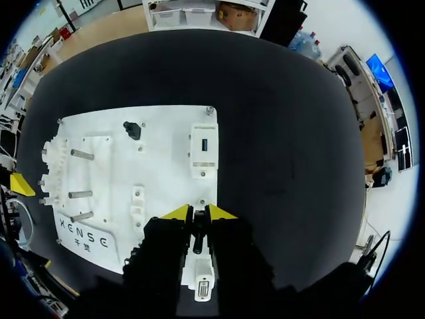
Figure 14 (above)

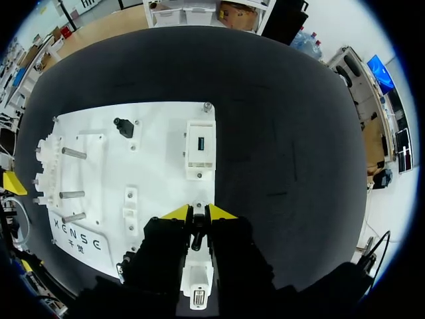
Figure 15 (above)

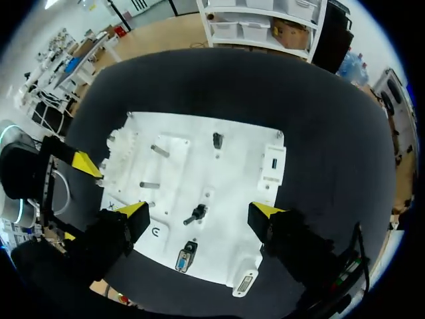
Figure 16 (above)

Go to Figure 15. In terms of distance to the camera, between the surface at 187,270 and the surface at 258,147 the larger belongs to the surface at 258,147.
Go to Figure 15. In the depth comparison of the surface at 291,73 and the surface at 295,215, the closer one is the surface at 295,215.
